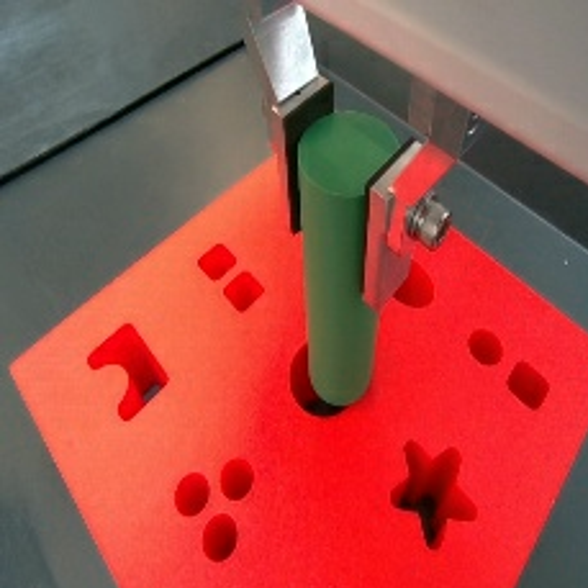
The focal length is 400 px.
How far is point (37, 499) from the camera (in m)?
0.225
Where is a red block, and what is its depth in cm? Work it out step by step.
Location: (232, 519)
Edge pixels: (59, 326), (531, 548)
Size in pixels = √((531 - 59)² + (548 - 326)²) = 522 px
Real size ≈ 24.6 cm
Distance from the camera = focal length × real size / size in pixels = 400 × 24.6 / 522 = 18.9 cm
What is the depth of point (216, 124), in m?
0.386
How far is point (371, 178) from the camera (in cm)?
11.7
